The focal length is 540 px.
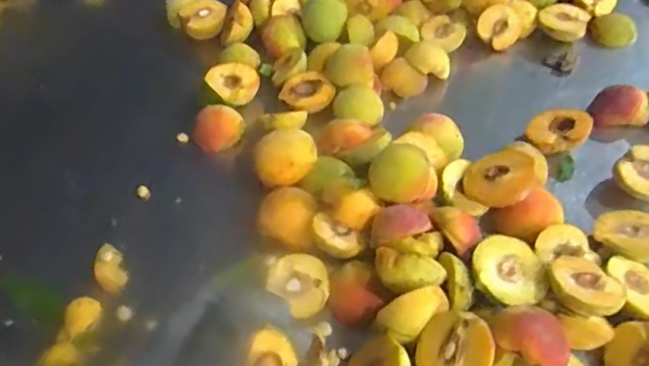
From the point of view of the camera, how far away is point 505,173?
20.40 inches

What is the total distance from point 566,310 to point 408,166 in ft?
0.589

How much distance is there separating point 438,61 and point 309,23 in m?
0.175

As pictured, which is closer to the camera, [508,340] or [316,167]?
[508,340]

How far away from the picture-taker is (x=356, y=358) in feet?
1.487

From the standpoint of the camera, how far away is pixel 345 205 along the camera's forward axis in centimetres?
51.8

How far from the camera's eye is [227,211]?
669 mm

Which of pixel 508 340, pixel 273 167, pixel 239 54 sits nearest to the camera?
pixel 508 340

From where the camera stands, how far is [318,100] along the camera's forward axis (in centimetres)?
64.1

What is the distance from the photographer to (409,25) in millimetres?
694

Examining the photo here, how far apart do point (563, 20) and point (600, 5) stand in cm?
7.8

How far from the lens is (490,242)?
476 millimetres

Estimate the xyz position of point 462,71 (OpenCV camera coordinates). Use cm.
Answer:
(19.4, -15.7, 75.7)

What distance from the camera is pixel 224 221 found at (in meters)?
0.670

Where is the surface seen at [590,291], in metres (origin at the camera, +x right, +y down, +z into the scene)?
(0.217, 0.089, 0.440)

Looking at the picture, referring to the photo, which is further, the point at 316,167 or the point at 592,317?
the point at 316,167

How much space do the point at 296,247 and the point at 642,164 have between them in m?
0.364

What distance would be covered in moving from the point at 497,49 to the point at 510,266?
36.9cm

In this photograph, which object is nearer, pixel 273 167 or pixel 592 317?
pixel 592 317

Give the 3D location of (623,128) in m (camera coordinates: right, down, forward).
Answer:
(0.347, -0.064, 0.625)

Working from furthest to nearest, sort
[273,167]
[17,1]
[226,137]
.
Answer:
1. [17,1]
2. [226,137]
3. [273,167]

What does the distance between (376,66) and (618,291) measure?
376 mm

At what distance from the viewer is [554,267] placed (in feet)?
1.508
